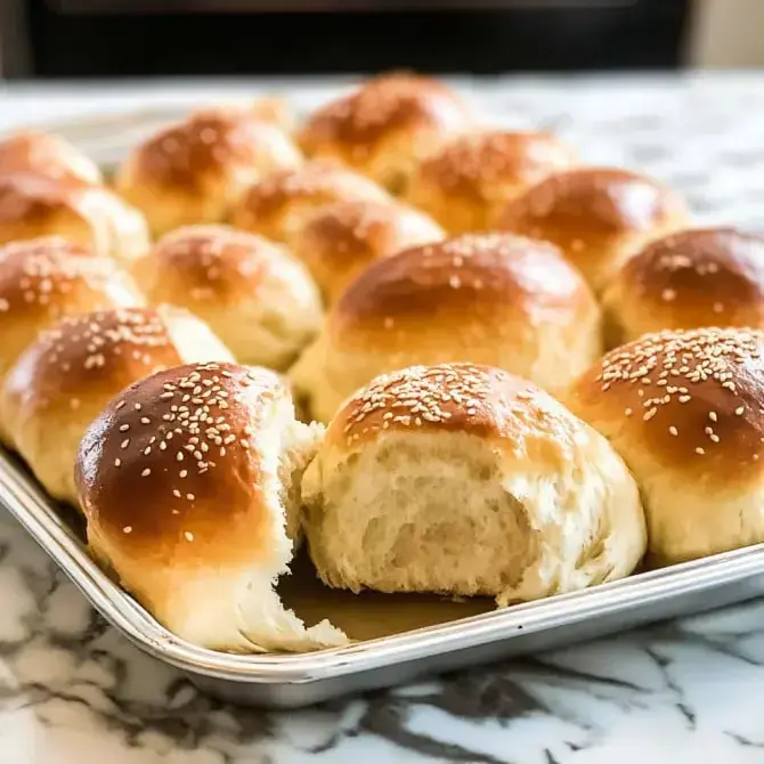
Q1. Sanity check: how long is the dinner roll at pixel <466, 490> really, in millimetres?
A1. 73 mm.

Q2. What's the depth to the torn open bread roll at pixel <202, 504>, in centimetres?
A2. 37.7 cm.

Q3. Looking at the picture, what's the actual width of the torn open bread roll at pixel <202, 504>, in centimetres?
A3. 6.1 cm.

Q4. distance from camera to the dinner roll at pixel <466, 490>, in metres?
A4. 0.383 m.

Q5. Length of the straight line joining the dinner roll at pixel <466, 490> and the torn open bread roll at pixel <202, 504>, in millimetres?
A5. 56 mm.

